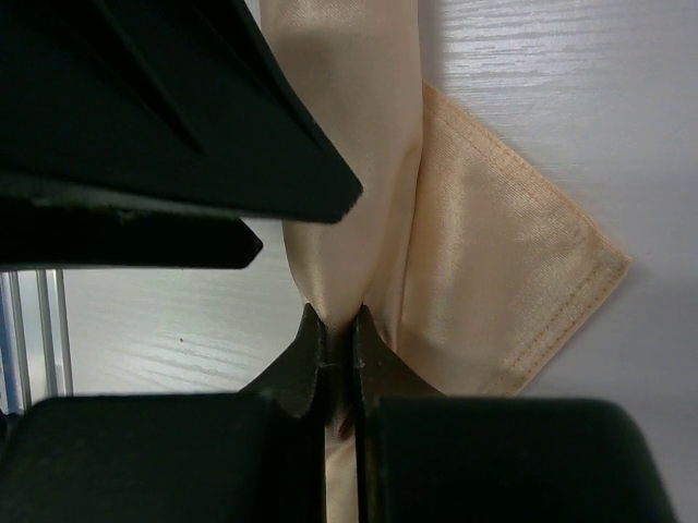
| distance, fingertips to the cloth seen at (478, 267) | 2 inches |
